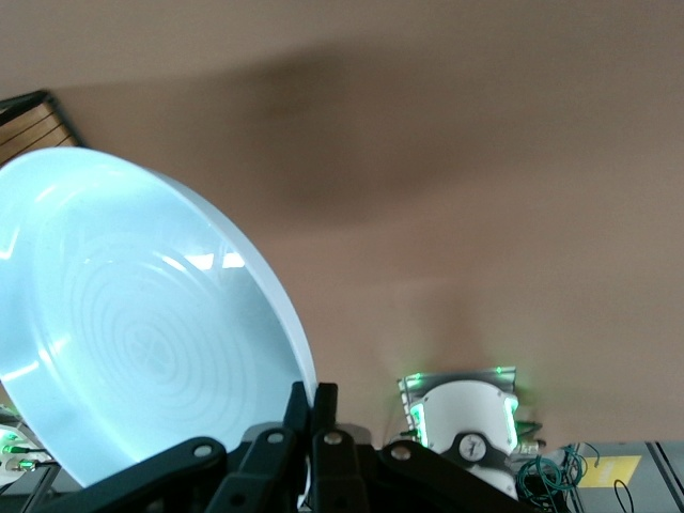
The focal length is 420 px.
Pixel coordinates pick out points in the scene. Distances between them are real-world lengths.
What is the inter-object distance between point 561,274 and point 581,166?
158 millimetres

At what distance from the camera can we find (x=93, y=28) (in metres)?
0.377

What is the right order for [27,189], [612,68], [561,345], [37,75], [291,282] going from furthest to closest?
[561,345]
[291,282]
[37,75]
[612,68]
[27,189]

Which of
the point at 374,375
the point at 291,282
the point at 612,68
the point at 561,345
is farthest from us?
the point at 374,375

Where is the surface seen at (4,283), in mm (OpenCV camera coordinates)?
(-152, 11, 183)

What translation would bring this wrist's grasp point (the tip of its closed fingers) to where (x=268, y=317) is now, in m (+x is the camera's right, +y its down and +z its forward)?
(-0.018, -0.037, -0.008)

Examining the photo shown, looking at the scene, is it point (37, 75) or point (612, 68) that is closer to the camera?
point (612, 68)

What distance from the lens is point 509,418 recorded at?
0.675 meters

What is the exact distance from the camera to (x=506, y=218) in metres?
0.488

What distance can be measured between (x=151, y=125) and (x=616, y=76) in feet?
1.516

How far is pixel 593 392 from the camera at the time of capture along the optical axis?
71.1cm

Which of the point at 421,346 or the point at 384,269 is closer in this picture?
the point at 384,269

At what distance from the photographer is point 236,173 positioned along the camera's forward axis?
469 millimetres

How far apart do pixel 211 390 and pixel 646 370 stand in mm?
739

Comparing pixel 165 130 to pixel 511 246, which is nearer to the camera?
pixel 165 130

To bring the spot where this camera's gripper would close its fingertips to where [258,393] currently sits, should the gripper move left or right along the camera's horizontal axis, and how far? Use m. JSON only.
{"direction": "left", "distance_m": 0.026}

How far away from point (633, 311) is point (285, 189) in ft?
1.672

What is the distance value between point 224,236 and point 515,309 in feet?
1.768

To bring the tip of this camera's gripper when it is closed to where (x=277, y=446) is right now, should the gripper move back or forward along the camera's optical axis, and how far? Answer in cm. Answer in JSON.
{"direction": "back", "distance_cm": 5.0}

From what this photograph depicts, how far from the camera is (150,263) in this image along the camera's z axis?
166mm

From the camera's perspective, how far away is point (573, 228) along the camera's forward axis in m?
0.492

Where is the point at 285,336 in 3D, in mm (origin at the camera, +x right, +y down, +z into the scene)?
(-22, 29, 154)

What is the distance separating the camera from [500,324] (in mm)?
609

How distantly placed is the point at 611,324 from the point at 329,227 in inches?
17.23

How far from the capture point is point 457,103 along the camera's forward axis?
405 mm

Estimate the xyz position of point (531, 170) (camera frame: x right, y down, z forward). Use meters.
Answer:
(0.203, -0.095, 0.447)

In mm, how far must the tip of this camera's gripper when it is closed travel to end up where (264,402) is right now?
25
